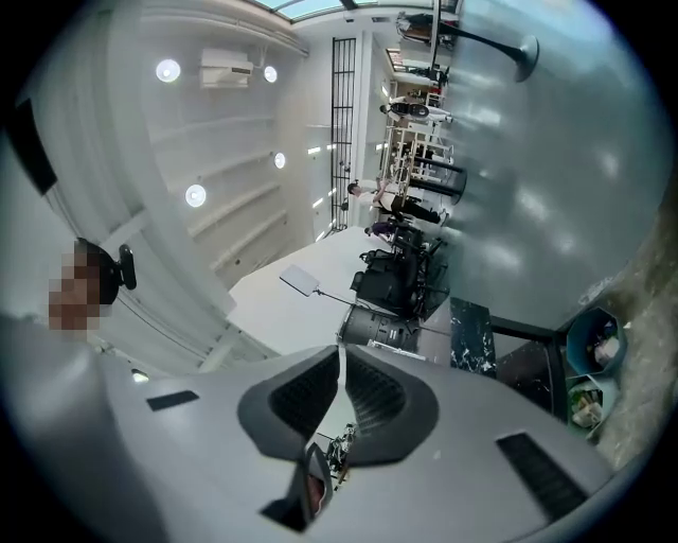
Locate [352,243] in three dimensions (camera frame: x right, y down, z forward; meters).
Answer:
(0.318, -0.646, 4.280)

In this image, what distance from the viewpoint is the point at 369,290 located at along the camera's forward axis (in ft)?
7.56

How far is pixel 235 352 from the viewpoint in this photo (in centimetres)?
230.7

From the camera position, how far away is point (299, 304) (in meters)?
2.31

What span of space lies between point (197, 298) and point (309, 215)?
7121 millimetres

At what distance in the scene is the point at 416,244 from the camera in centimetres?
217.6

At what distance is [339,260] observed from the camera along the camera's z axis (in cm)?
366.1

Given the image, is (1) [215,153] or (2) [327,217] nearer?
(1) [215,153]

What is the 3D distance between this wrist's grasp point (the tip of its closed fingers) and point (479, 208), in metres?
1.96

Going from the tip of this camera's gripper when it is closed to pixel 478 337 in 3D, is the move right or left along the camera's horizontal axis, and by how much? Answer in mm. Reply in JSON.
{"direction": "right", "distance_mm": 389}

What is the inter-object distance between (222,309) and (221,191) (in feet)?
15.88

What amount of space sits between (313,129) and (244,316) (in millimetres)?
7784

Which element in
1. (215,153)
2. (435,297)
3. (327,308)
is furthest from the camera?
(215,153)

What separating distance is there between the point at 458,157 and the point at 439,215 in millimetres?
1101

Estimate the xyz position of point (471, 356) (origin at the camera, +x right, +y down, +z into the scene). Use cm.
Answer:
(33.7, 23.0, 30.9)

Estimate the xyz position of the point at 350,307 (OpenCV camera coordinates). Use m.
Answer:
(0.132, 0.546, 2.148)

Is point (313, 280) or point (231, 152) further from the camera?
point (231, 152)

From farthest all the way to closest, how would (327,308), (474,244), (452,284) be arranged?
(327,308) → (452,284) → (474,244)

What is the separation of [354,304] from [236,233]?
5695mm

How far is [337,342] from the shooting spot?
6.309 feet

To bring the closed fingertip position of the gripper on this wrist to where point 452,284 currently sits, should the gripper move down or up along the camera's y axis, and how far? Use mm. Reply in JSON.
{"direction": "down", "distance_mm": 140}

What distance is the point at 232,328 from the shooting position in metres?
2.17

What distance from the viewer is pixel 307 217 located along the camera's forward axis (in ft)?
26.53

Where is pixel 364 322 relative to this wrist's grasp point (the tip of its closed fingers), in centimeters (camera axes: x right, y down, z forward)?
(32.3, 66.7, 188.2)

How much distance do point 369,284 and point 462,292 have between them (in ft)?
4.24

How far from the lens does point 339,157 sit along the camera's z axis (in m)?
5.90
